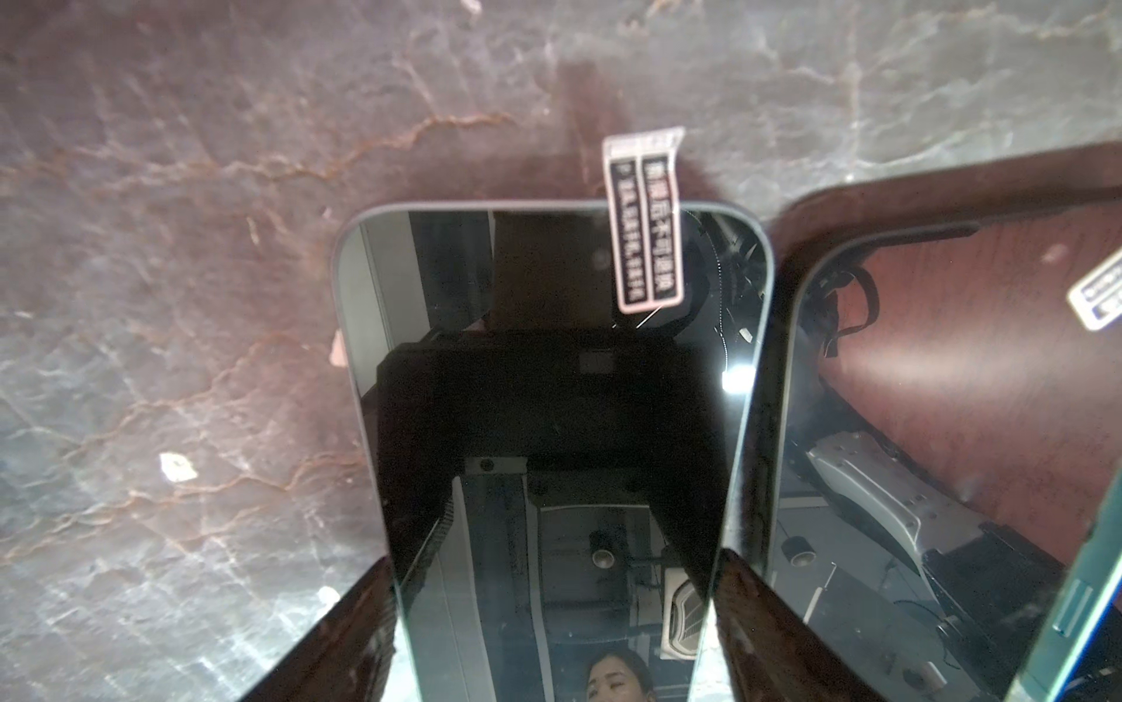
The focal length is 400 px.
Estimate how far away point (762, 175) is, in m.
0.069
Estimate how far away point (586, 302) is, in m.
0.074
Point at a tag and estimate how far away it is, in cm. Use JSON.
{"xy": [640, 179], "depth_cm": 6.7}
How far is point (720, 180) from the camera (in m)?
0.069
